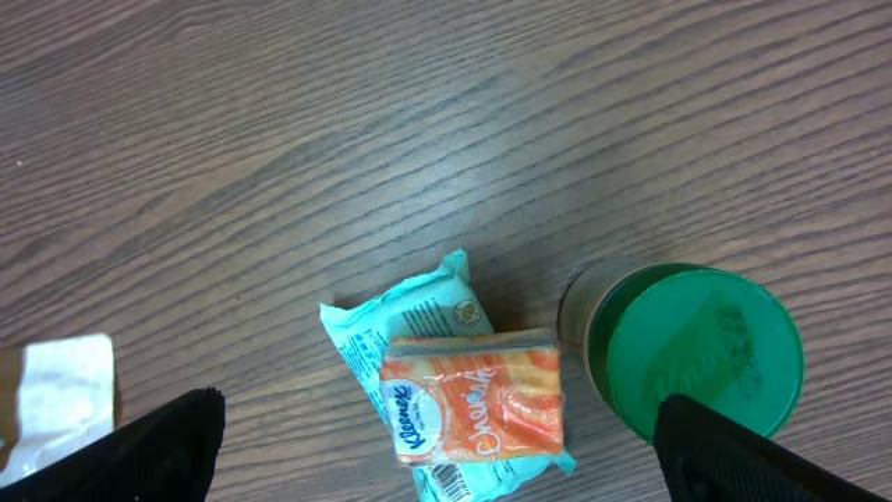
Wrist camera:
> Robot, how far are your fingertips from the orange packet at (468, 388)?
9.6 cm
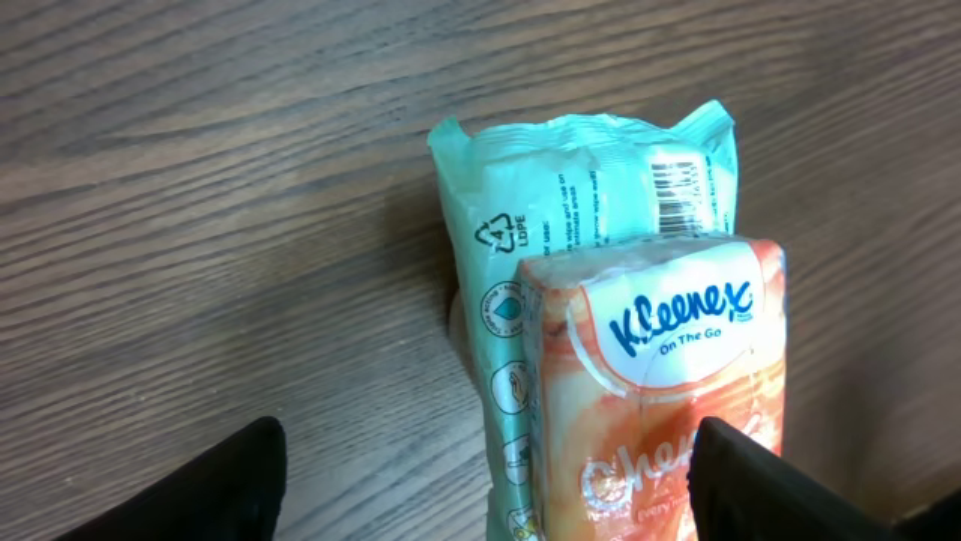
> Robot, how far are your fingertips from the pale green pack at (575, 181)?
6.2 cm
